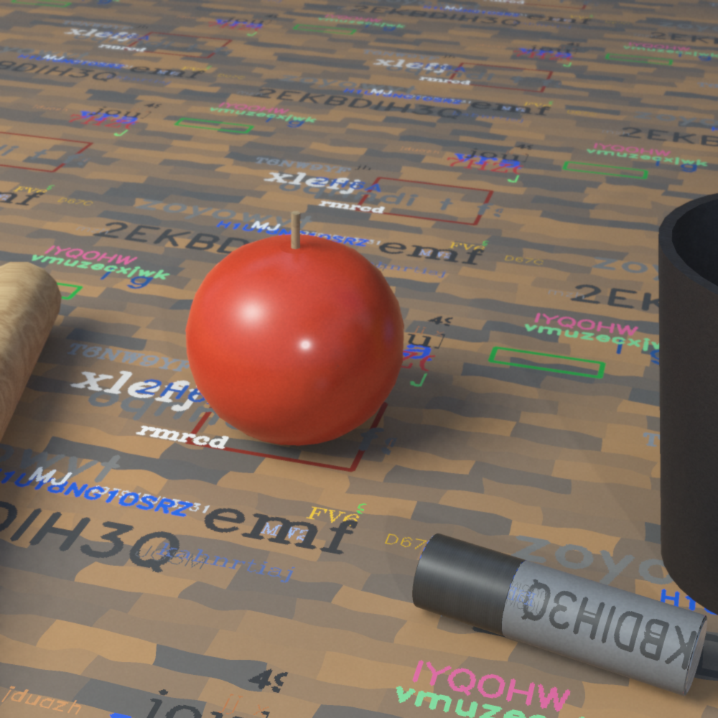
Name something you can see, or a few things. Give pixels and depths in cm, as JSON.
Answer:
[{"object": "battery", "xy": [561, 612], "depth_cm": 29.2}]

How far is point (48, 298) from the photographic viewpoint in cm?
41.5

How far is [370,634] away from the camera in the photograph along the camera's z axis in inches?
12.09

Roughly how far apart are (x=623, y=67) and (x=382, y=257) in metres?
0.294

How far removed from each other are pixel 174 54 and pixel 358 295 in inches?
16.33

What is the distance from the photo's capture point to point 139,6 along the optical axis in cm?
81.4

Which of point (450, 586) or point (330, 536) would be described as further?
point (330, 536)

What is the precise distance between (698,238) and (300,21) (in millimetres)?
519

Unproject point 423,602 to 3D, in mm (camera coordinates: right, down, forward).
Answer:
(15, 57, 307)

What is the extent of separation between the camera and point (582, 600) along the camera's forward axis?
11.50 inches

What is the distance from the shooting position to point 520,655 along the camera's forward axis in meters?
0.302

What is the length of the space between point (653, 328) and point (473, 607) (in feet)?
0.584

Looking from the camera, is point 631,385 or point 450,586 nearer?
point 450,586

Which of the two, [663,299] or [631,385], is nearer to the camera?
[663,299]

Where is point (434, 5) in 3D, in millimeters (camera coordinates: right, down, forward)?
(48, -225, 835)

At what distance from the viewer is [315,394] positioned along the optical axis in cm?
34.8

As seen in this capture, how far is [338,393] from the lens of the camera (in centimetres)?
35.0

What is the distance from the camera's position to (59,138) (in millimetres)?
601
